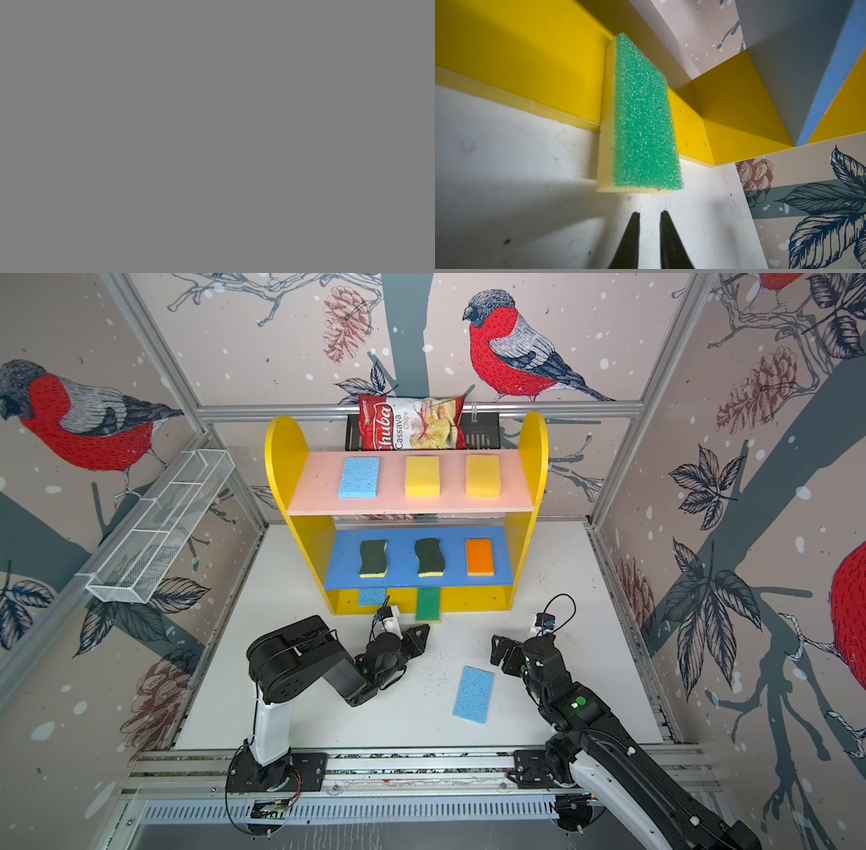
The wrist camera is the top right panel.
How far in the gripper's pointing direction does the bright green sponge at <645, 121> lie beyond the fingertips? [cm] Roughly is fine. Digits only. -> 4
